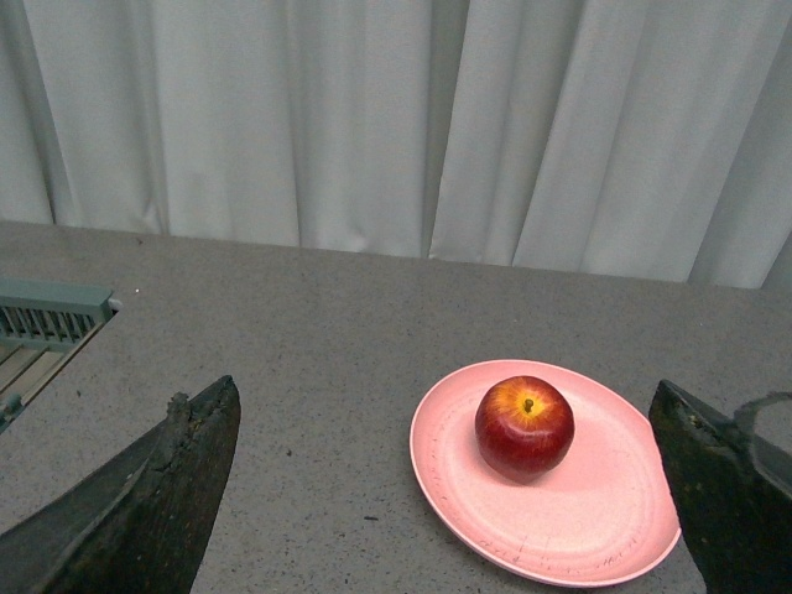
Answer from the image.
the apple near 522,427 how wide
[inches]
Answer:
Around 3.0 in
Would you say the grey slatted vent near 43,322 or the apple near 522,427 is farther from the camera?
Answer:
The grey slatted vent
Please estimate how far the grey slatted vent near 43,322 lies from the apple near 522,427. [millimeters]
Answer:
Around 614 mm
